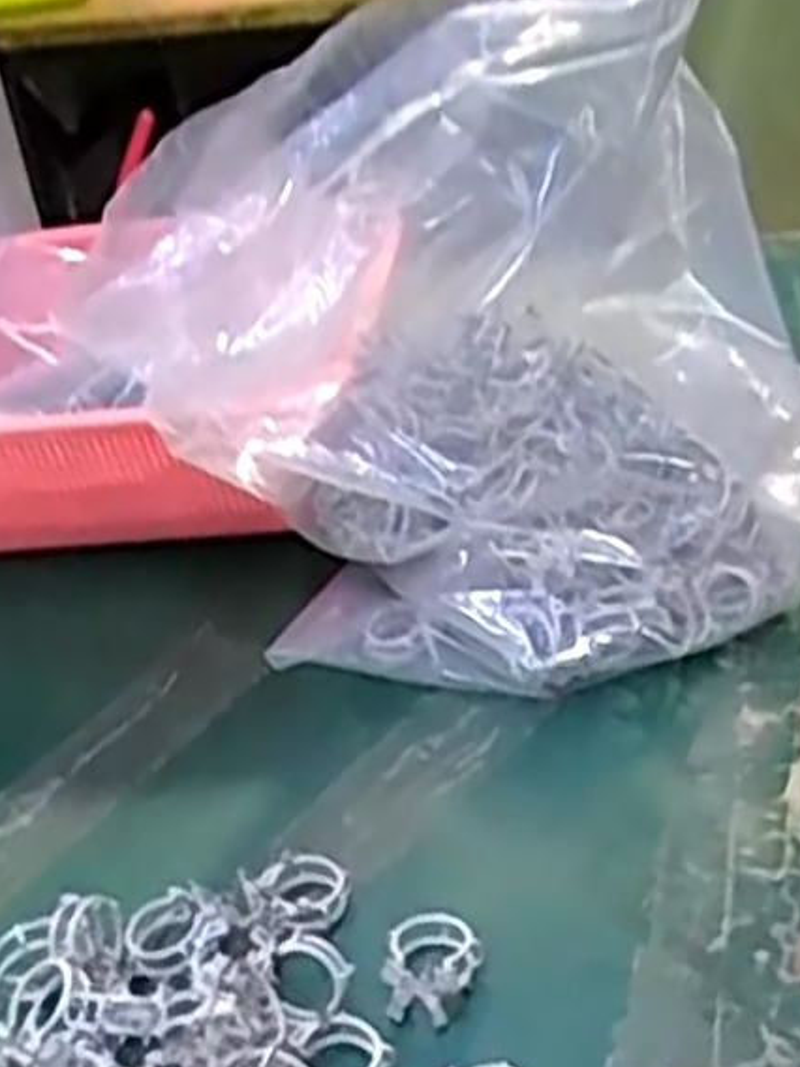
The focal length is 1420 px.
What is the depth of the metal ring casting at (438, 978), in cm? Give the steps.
Edges: (437, 911), (438, 1030)
Physical size ≈ 3.4 cm
Size in pixels = √((438 − 437)² + (1030 − 911)²) = 119 px
Distance from the camera = focal length × physical size ÷ size in pixels = 1420 × 3.4 ÷ 119 = 40.6 cm
